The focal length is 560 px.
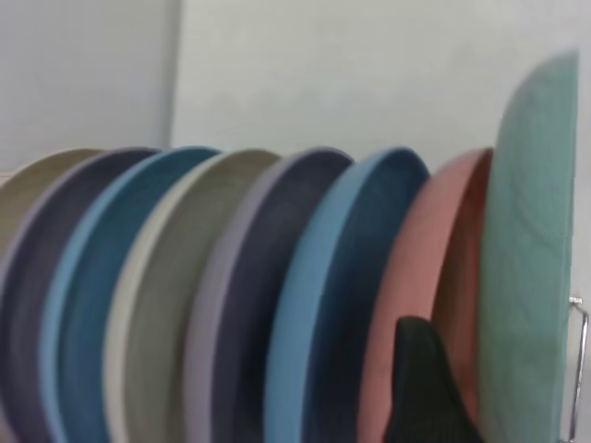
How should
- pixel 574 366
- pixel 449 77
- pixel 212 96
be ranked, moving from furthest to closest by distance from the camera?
pixel 212 96, pixel 449 77, pixel 574 366

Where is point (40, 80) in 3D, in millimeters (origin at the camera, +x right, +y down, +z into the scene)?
(-174, -98, 380)

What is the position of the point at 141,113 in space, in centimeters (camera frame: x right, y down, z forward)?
(-13.1, -9.4, 46.5)

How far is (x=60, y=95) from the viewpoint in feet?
1.30

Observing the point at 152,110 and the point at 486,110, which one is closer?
the point at 486,110

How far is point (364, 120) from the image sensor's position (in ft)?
1.40

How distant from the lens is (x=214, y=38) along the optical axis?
19.24 inches

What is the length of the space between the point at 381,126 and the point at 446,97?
0.05 m

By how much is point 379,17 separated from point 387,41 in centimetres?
2.2

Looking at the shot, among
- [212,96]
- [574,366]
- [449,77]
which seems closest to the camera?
[574,366]

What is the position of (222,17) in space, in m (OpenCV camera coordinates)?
(-0.068, -0.182, 0.489)

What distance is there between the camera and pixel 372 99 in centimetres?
42.6

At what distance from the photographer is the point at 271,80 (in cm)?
46.1

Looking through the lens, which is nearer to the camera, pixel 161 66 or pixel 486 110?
pixel 486 110

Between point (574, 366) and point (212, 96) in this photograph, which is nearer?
point (574, 366)

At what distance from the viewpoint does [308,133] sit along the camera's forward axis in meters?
0.44

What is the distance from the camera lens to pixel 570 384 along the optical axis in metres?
0.35

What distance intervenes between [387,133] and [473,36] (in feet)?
0.29

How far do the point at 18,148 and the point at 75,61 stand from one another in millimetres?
80

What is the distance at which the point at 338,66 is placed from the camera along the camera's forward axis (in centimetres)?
44.1

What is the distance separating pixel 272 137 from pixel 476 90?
15.7cm

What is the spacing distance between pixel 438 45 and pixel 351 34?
6.9 centimetres

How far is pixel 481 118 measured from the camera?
0.39 metres
